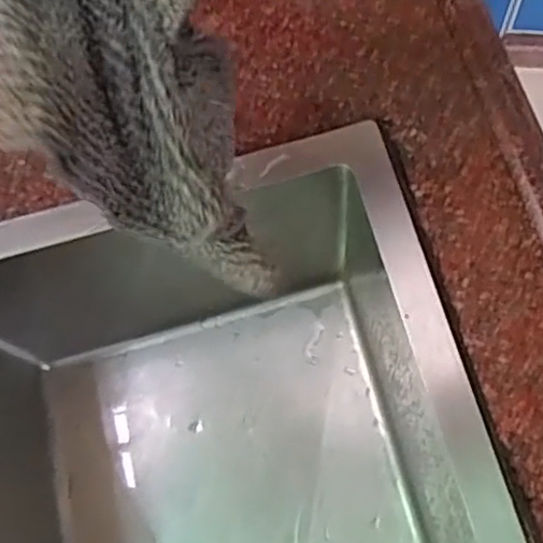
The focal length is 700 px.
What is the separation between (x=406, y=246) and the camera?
0.414 meters

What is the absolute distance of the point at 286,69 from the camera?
1.525ft

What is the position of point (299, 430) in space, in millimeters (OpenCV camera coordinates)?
(24, 133, 592)

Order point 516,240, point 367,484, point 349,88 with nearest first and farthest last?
point 516,240
point 349,88
point 367,484

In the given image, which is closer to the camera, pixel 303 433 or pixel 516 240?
pixel 516 240

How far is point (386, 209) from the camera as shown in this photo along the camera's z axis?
0.425 metres

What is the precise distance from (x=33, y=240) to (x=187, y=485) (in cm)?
25.0

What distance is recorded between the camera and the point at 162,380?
2.002 feet

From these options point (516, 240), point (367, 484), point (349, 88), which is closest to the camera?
point (516, 240)

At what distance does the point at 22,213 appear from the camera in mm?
450

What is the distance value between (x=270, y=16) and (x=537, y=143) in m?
0.199

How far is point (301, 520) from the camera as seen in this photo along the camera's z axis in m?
0.569

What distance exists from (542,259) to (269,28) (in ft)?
0.780

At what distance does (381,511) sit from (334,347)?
13.5 centimetres

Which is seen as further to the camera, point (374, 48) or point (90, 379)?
point (90, 379)

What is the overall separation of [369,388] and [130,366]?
0.675 feet

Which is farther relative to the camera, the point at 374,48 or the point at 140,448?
the point at 140,448

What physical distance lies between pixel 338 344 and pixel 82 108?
343 millimetres

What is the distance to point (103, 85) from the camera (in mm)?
346

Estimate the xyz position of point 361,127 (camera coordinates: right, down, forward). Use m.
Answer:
(0.058, -0.092, 0.439)

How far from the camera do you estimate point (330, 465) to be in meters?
0.580

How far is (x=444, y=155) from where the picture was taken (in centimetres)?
43.4

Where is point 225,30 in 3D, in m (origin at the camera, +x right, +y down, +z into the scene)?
(-0.032, -0.166, 0.478)
